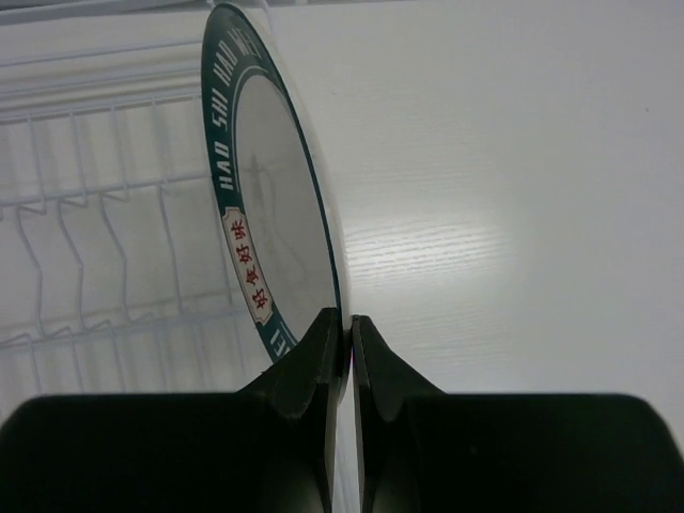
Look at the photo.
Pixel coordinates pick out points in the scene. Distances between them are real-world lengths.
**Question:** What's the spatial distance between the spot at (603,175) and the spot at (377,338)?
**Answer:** Looks like 348 millimetres.

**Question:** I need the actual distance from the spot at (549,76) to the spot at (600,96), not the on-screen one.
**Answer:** Somewhere around 50 millimetres.

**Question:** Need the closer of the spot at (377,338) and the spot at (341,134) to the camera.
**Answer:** Looks like the spot at (377,338).

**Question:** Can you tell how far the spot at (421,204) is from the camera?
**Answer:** I'd say 357 millimetres.

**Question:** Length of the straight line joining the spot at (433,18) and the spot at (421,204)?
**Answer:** Best guess: 157 millimetres.

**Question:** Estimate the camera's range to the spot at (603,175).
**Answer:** 370 millimetres, roughly.

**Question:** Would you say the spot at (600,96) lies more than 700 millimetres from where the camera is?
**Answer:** nope

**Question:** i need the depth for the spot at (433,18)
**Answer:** Maybe 351 millimetres.

